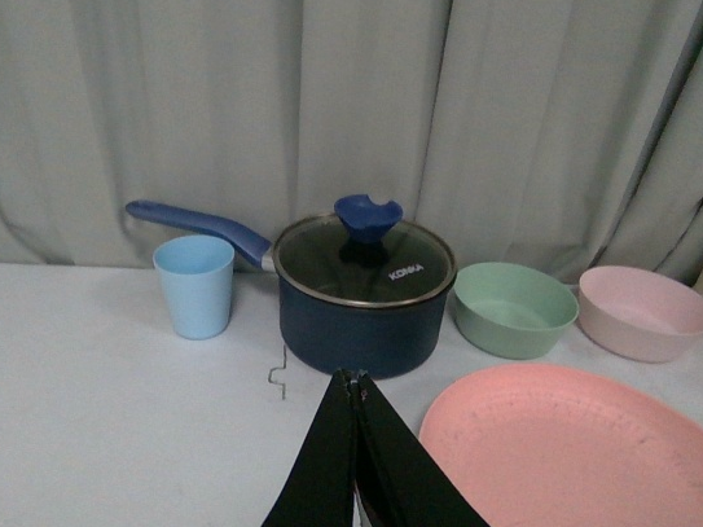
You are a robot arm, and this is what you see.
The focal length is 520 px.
### Looking at this picture, how long is the blue cup?
approx. 10 centimeters

### Please work out how wide the blue cup is.
approx. 6 centimeters

### Based on this photo, what's the distance between the green bowl at (x=514, y=310) and the pink plate at (x=583, y=470)?
approx. 21 centimeters

### whats closer to the camera the pink plate at (x=583, y=470) or the green bowl
the pink plate

### Camera distance of the blue cup?
approx. 48 centimeters

